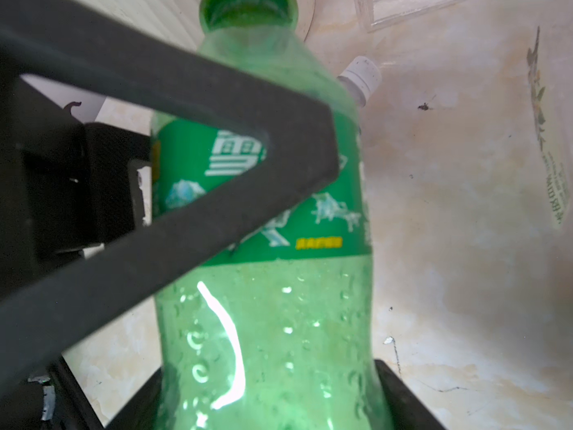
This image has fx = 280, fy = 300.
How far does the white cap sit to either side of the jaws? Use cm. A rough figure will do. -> The lateral shift required before the jaws line up with the white cap is 8cm to the right.
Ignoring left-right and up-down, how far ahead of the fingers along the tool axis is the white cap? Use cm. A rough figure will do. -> The fingertips would draw level with the white cap after a forward move of 18cm.
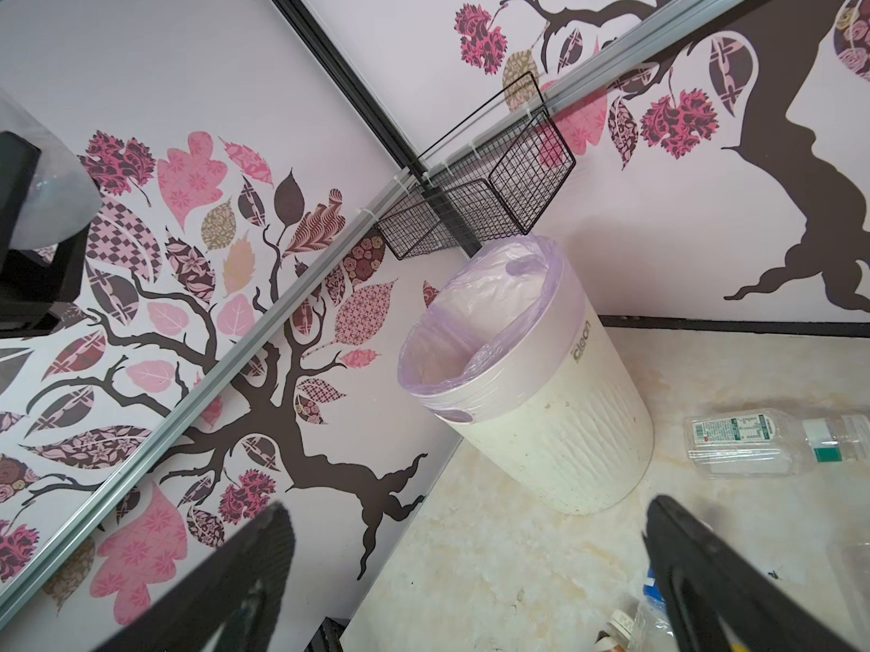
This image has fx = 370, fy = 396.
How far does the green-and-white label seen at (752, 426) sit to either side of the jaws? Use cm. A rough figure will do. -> The lateral shift required before the jaws line up with the green-and-white label seen at (752, 426) is 32cm to the right.
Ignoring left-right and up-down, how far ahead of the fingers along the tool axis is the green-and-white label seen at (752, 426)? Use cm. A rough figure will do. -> The fingertips would draw level with the green-and-white label seen at (752, 426) after a forward move of 24cm.
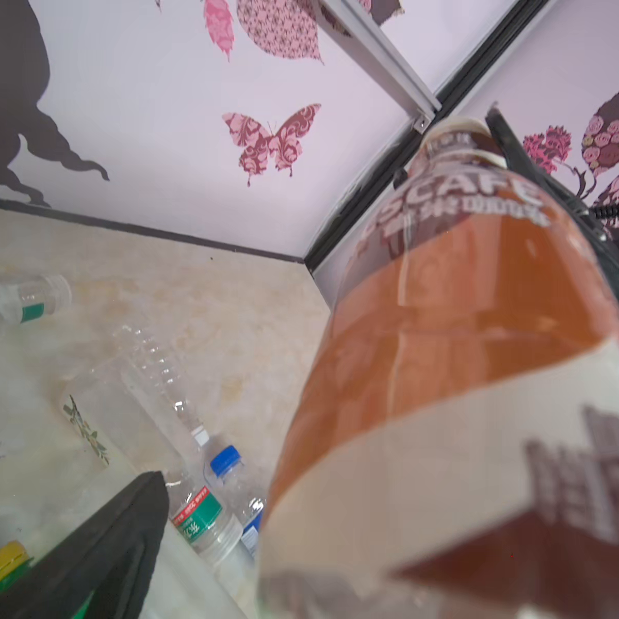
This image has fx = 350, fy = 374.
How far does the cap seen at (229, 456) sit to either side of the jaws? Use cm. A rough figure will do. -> The lateral shift required before the jaws line up with the cap seen at (229, 456) is 10cm to the left.
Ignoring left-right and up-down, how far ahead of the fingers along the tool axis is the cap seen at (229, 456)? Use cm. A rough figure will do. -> The fingertips would draw level with the cap seen at (229, 456) after a forward move of 21cm.
